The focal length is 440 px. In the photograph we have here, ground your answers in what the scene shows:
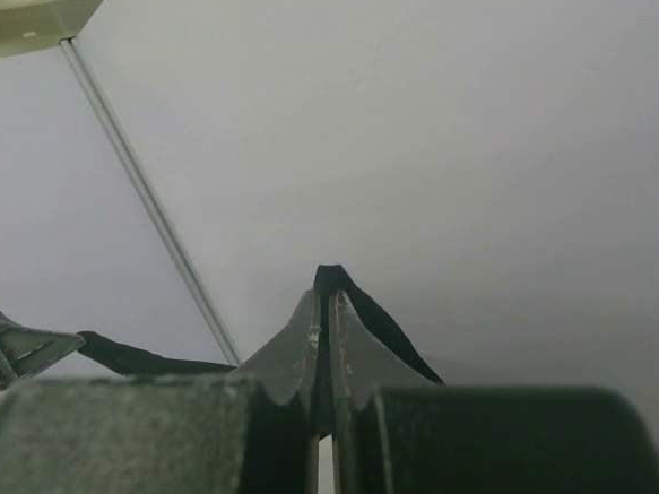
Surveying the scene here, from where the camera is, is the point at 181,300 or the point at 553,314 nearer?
the point at 553,314

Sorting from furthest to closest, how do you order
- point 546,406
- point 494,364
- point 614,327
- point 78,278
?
point 78,278, point 494,364, point 614,327, point 546,406

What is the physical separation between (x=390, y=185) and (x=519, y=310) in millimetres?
196

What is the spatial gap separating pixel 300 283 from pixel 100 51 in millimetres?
569

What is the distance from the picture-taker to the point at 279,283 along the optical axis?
0.789 metres

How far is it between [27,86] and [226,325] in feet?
2.067

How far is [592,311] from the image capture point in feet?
1.366

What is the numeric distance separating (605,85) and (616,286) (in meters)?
0.177

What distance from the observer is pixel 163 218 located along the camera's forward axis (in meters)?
0.975

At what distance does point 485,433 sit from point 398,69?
1.457ft

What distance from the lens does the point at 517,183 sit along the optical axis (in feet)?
1.333

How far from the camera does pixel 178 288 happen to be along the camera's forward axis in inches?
40.36

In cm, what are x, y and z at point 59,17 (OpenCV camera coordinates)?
(-182.6, -155.0, 295.5)

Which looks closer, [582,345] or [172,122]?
[582,345]

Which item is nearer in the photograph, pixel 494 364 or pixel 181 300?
pixel 494 364

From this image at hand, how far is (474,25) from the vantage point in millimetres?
366

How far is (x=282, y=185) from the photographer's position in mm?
645

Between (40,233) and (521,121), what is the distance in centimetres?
86.8

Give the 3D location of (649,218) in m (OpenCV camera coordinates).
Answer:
(0.254, -0.022, 0.347)

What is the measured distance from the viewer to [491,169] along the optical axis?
1.367 feet

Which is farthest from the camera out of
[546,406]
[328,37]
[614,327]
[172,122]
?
[172,122]

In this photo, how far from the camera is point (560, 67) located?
338mm

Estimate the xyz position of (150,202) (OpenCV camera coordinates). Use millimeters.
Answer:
(-390, -96, 960)
